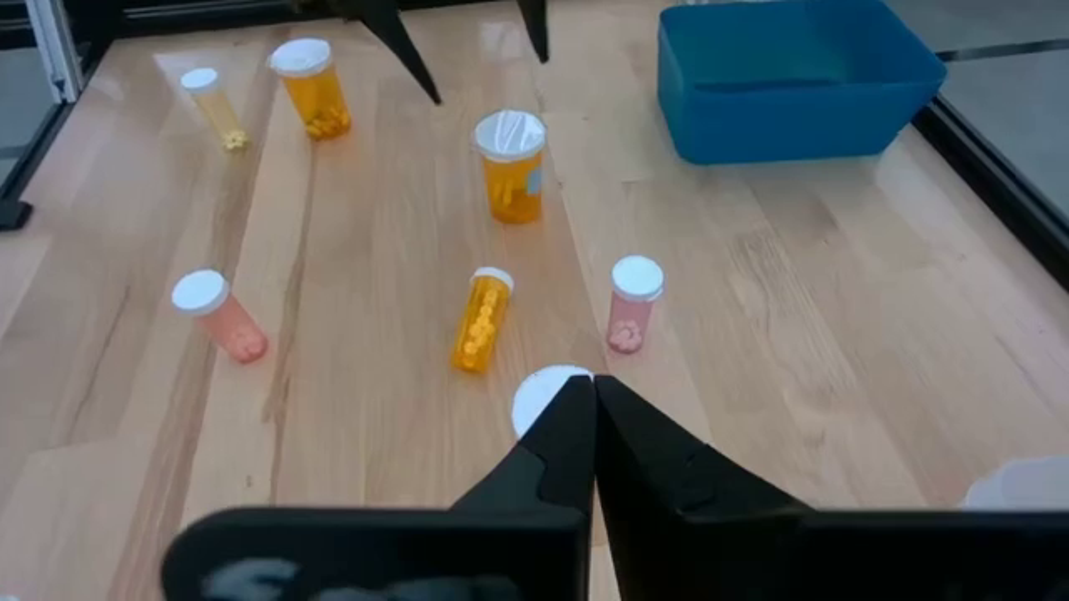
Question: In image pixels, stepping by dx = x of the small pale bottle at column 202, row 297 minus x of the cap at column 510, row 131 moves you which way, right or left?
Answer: left

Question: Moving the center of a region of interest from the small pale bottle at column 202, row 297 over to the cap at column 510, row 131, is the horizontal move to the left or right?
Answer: right

